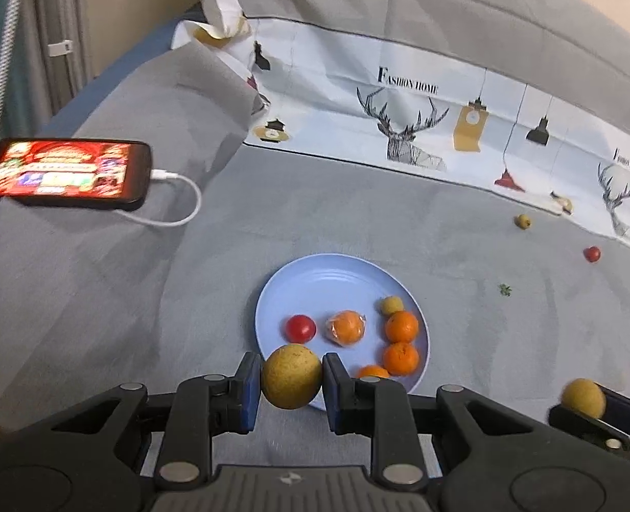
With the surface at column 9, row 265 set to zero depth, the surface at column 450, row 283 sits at 0.32 metres.
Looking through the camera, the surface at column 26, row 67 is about 0.57 metres away.
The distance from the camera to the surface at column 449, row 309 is 0.48 metres.
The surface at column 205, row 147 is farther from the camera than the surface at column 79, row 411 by 0.33 metres.
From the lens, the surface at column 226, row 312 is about 0.40 metres away.
